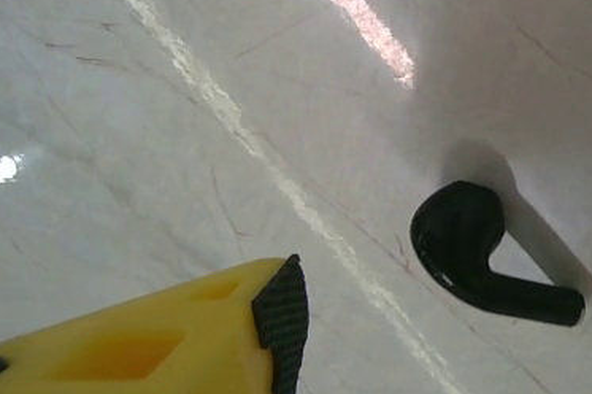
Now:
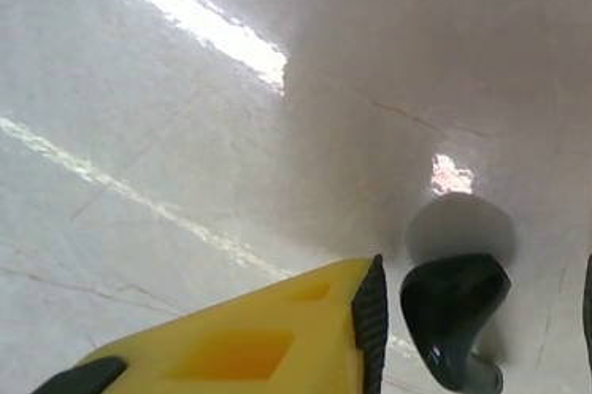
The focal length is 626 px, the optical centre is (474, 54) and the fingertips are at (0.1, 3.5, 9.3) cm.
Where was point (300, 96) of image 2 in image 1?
[456, 4]
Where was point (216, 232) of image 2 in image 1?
[344, 107]
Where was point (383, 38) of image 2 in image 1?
out of view
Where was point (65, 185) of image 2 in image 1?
[243, 24]
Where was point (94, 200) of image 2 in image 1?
[259, 46]
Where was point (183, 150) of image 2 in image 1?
[343, 23]
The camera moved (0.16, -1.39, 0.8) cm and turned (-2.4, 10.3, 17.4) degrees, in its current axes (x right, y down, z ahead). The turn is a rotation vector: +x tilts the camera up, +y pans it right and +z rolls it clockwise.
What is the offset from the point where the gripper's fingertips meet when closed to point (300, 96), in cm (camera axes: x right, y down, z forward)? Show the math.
Match in image 1: (456, 4)
Lens distortion: small
With the camera's turn undone = (456, 4) rotated by (2.4, -10.3, -17.4) degrees = (324, 2)
Parallax in y = 2 - 96 = -94 px
Pixels from centre = 2 - 54 = -52 px
Depth = (focal length * move down - pixels from centre * move ahead) / parallax = (626 * (-1.39) - (-52) * 0.8) / (-94) = (-870.14 - (-41.6)) / (-94) = -828.54 / (-94) = 8.8 cm
Right of the camera = (x - centre x) * depth / focal length = (300 - 474) * 8.8 / 626 = -2.4 cm
Down from the camera = (y - centre y) * depth / focal length = (96 - 54) * 8.8 / 626 = 0.6 cm
From the fingertips = (right, down, depth) - fingertips = (-2.4, 0.6, 8.8) - (0.1, 3.5, 9.3) = (-2.5, -2.9, -0.5) cm
Is that point where the fingertips would close? no
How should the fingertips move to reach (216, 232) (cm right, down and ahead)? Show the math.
Match in image 1: (344, 107)
Lens distortion: small
With the camera's turn undone = (344, 107) rotated by (2.4, -10.3, -17.4) degrees = (243, 139)
Parallax in y = 139 - 232 = -93 px
Pixels from centre = 139 - 54 = 85 px
Depth = (focal length * move down - pixels from centre * move ahead) / parallax = (626 * (-1.39) - 85 * 0.8) / (-93) = (-870.14 - 68) / (-93) = -938.14 / (-93) = 10.1 cm
Right of the camera = (x - centre x) * depth / focal length = (216 - 474) * 10.1 / 626 = -4.2 cm
Down from the camera = (y - centre y) * depth / focal length = (232 - 54) * 10.1 / 626 = 2.9 cm
From the fingertips = (right, down, depth) - fingertips = (-4.2, 2.9, 10.1) - (0.1, 3.5, 9.3) = (-4.3, -0.6, 0.8) cm
Is that point where the fingertips would close? maybe
